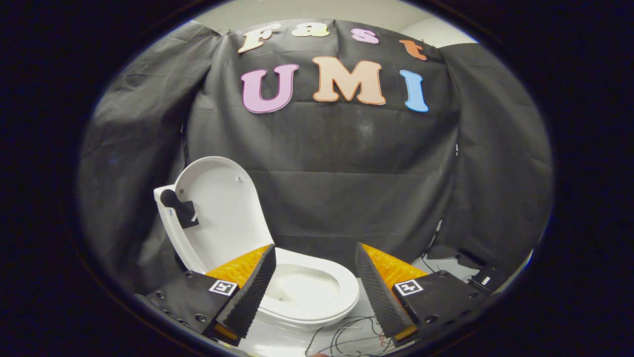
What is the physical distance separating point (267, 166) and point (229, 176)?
0.890ft

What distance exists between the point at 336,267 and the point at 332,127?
635mm

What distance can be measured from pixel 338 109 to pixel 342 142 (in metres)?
0.172

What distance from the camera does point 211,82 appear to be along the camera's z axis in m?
0.584

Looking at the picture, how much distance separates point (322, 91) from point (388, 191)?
0.639 meters

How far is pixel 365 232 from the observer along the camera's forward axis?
80.5cm

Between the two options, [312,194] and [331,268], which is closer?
[331,268]

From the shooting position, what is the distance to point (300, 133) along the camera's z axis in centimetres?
69.4

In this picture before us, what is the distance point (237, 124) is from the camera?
674 millimetres

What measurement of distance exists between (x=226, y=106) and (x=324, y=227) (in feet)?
2.921

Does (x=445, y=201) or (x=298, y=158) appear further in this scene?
(x=445, y=201)

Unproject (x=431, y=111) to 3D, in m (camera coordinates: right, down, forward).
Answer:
(0.614, -0.466, 0.655)

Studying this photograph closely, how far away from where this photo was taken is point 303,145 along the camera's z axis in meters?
0.710

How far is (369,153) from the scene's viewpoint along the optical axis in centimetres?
72.2

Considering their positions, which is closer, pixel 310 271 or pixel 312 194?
pixel 310 271

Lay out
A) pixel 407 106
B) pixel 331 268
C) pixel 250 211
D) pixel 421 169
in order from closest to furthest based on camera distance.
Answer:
pixel 331 268 → pixel 250 211 → pixel 407 106 → pixel 421 169

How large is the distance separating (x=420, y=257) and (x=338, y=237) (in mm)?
703

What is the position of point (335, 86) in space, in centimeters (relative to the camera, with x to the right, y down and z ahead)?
(6.6, -51.1, 60.2)

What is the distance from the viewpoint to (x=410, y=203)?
79.6 cm

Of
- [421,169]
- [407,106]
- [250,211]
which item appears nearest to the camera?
[250,211]

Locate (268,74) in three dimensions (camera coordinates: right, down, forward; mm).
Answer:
(-261, -630, 590)

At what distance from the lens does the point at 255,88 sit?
620mm

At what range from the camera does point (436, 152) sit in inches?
29.71
